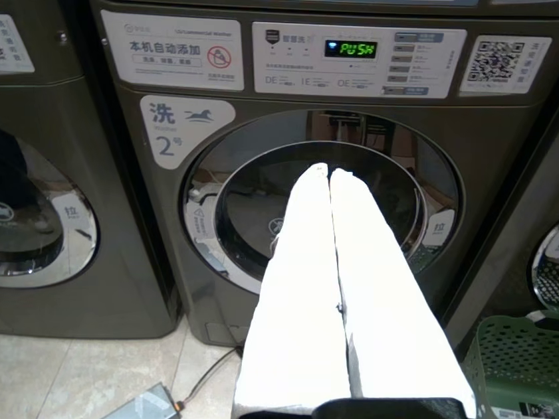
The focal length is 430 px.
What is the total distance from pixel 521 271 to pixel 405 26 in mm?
617

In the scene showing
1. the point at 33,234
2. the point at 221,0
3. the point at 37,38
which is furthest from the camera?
the point at 33,234

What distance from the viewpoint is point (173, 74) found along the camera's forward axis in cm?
63.1

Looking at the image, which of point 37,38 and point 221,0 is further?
point 37,38

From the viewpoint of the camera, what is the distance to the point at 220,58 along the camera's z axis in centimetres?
60.7

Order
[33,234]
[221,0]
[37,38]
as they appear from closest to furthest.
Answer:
[221,0] → [37,38] → [33,234]

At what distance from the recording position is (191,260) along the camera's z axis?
0.976 m

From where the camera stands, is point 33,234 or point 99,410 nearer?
point 33,234

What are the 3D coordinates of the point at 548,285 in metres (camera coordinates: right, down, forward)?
(0.570, 0.161, 0.911)

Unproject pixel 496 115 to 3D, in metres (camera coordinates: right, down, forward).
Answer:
(0.332, -0.144, 0.659)

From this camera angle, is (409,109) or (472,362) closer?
(409,109)

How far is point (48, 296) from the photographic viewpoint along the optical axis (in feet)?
3.656

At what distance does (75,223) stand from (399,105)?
26.74 inches

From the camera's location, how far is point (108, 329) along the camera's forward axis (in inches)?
48.80

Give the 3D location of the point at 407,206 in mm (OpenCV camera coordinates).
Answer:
(239, -5, 817)

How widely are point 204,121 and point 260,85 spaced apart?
4.51 inches

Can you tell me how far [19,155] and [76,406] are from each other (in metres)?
0.740

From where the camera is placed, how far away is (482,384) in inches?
36.37

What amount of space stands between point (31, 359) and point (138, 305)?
40.0cm

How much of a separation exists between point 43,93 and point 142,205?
1.078 feet

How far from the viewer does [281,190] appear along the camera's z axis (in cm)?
80.5

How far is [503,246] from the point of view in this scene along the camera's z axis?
886 mm

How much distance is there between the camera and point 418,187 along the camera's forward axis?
0.780 meters
